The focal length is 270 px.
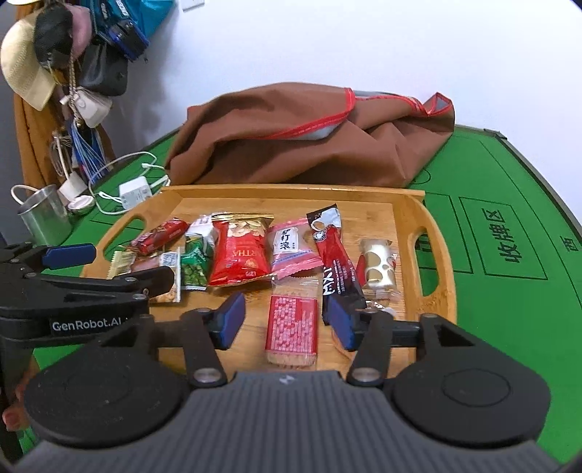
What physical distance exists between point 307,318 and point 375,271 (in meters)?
0.07

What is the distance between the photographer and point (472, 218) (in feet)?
0.99

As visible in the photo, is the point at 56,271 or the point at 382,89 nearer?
the point at 56,271

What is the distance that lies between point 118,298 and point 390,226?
27.1cm

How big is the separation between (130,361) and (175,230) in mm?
266

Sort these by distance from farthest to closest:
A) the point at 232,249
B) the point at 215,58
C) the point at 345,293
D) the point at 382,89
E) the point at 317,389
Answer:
the point at 215,58, the point at 382,89, the point at 232,249, the point at 345,293, the point at 317,389

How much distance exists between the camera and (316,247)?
0.865 feet

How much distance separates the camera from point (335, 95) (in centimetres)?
38.4

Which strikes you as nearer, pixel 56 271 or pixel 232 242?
pixel 232 242

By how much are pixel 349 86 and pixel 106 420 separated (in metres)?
0.80

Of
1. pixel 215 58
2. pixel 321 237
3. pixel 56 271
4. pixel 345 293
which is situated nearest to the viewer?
pixel 345 293

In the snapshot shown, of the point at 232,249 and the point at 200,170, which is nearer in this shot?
the point at 232,249

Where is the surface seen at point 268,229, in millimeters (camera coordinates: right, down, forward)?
(-18, -2, 273)

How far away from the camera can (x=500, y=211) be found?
1.005 feet

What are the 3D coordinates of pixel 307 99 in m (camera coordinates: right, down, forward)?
(0.030, -0.189, 0.357)

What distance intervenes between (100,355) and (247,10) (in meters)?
0.87

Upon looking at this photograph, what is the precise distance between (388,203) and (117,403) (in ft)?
1.10

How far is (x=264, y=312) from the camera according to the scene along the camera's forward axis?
0.718 ft

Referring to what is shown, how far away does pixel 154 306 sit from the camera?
23.2 centimetres

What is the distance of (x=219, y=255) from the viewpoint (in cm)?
23.7

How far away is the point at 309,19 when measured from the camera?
0.57 m

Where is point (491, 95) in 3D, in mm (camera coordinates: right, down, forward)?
(575, -382, 524)

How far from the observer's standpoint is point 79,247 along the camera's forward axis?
0.18 m
